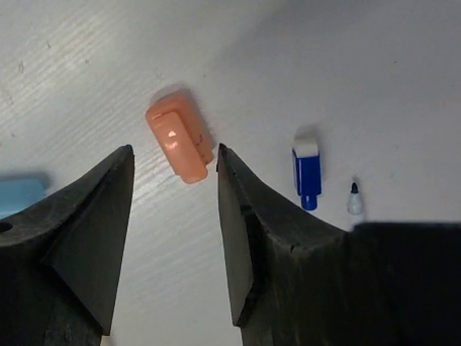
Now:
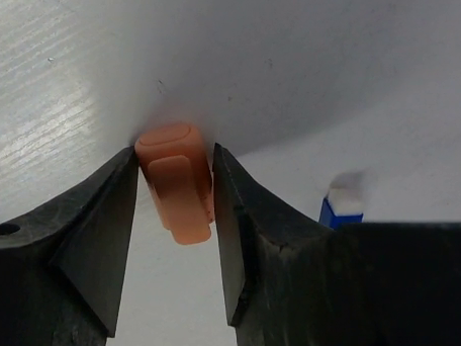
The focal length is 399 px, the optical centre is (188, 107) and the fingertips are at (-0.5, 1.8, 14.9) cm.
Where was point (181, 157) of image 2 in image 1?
[178, 118]
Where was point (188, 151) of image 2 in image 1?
[183, 111]
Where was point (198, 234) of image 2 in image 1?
[197, 173]
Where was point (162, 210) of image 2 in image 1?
[169, 158]
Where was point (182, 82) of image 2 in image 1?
[171, 68]
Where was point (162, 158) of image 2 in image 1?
[165, 121]
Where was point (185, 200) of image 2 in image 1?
[185, 149]
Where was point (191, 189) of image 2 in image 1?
[187, 139]
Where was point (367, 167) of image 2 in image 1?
[321, 120]
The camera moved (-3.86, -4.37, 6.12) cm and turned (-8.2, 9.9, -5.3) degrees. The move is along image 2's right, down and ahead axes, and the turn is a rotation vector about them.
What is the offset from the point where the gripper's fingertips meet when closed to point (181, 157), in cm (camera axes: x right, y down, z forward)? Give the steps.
Match in image 1: (178, 118)
Lens distortion: small
Corrected for the turn = (178, 118) rotated by (8.2, -9.9, 5.3) degrees = (109, 56)
Shift in y = 56 - 157 = -101 px
Pixels from centre = 56 - 107 = -51 px
Depth = (focal length × move down - pixels from centre × move ahead) / shift = (399 × (-4.37) - (-51) × 6.12) / (-101) = (-1743.63 - (-312.12)) / (-101) = -1431.51 / (-101) = 14.2 cm
Right of the camera = (x - centre x) × depth / focal length = (181 - 188) × 14.2 / 399 = -0.2 cm
Down from the camera = (y - centre y) × depth / focal length = (157 - 107) × 14.2 / 399 = 1.8 cm
Offset = (right, down, depth) - fingertips = (-0.2, 1.8, 14.2) - (-0.5, 1.8, 14.9) = (0.3, 0.0, -0.7) cm
Between the fingers? yes
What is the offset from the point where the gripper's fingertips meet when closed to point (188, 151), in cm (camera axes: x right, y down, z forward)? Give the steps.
Match in image 1: (183, 111)
Lens distortion: small
Corrected for the turn = (183, 111) rotated by (8.2, -9.9, 5.3) degrees = (115, 49)
Shift in y = 49 - 151 = -102 px
Pixels from centre = 49 - 107 = -58 px
Depth = (focal length × move down - pixels from centre × move ahead) / shift = (399 × (-4.37) - (-58) × 6.12) / (-102) = (-1743.63 - (-354.96)) / (-102) = -1388.67 / (-102) = 13.6 cm
Right of the camera = (x - centre x) × depth / focal length = (188 - 188) × 13.6 / 399 = 0.0 cm
Down from the camera = (y - centre y) × depth / focal length = (151 - 107) × 13.6 / 399 = 1.5 cm
Offset = (right, down, depth) - fingertips = (0.0, 1.5, 13.6) - (-0.5, 1.8, 14.9) = (0.5, -0.3, -1.3) cm
Between the fingers? maybe
